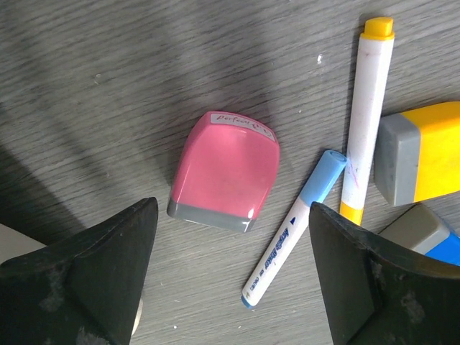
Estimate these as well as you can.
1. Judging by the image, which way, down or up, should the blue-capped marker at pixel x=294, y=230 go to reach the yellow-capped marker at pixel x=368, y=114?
up
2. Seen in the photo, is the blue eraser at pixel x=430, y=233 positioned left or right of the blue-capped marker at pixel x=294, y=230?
right
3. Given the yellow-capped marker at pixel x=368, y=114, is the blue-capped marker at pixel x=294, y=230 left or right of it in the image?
left
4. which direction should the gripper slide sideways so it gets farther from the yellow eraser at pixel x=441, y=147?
left
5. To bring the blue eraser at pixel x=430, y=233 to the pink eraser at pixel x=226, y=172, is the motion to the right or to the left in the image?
left
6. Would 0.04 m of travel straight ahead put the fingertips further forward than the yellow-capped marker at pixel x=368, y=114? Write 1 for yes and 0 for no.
1
